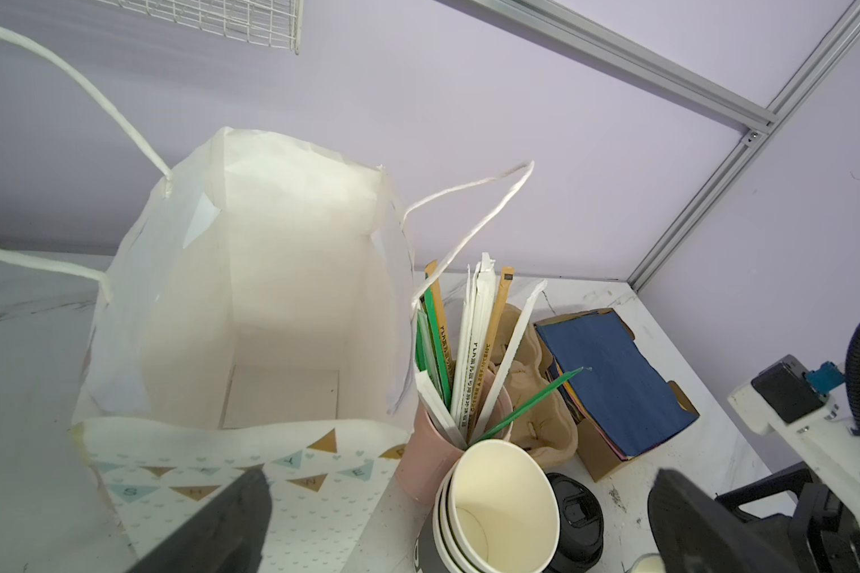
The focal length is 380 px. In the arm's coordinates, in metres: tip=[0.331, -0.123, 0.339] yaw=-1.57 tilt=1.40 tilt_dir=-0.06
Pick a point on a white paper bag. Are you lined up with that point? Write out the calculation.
White paper bag: pixel (262, 293)
Where the gripper would land, going straight down: below the picture
Gap right in the picture ≈ -0.132 m
Gap up in the picture ≈ 0.232 m
Picture right, in the arm's axes = (cos(yaw), sin(yaw)) = (cos(-1.57), sin(-1.57)) = (0.001, -1.000)
Picture up, in the arm's axes = (-sin(yaw), cos(yaw)) = (1.000, 0.001)
Move = gap right · picture right + gap up · picture up = -0.132 · (0.001, -1.000) + 0.232 · (1.000, 0.001) = (0.232, 0.132) m
Goal = tip + move = (0.331, -0.123) + (0.232, 0.132) = (0.563, 0.009) m
Length of the move = √(0.232² + 0.132²) = 0.267 m
Lined up (within 0.02 m)? 0.267 ≥ 0.02, so no
